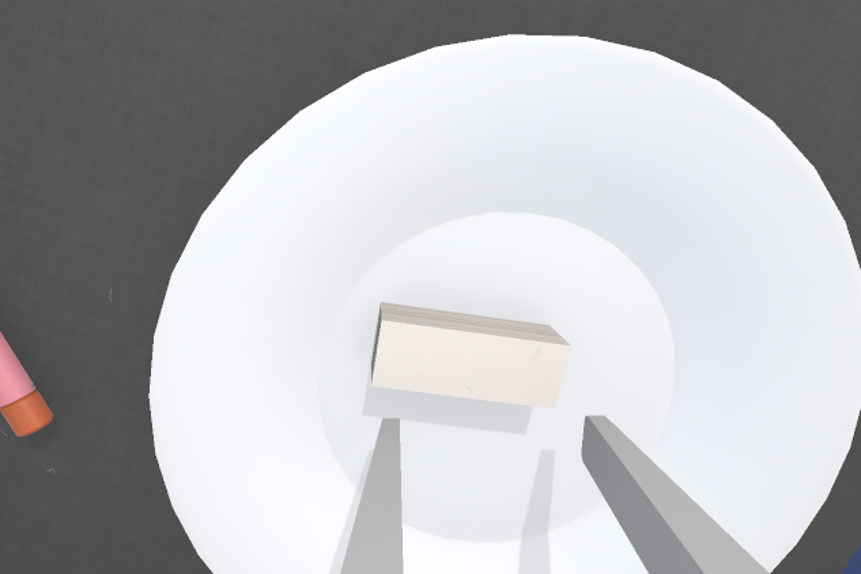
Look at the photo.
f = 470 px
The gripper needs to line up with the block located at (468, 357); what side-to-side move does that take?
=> left: 7 mm
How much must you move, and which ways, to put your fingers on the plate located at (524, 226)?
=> right: 11 mm, then up: 55 mm, then forward: 23 mm
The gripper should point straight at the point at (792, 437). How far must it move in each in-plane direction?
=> right: 94 mm, then down: 7 mm
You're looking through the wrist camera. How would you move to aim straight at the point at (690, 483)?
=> right: 71 mm, then down: 29 mm
